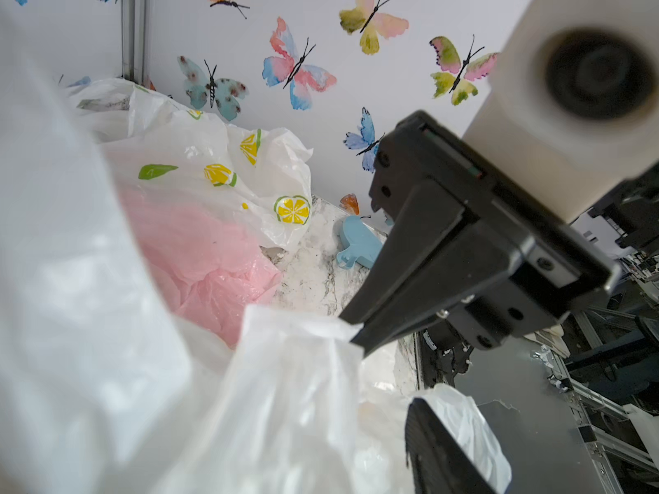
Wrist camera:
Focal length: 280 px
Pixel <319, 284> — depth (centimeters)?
Its depth is about 52.2cm.
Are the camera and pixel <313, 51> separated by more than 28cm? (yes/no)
yes
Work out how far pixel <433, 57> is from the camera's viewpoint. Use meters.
About 0.542m.
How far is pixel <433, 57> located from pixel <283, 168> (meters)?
approx 0.365m
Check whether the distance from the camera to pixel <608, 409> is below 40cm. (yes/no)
no
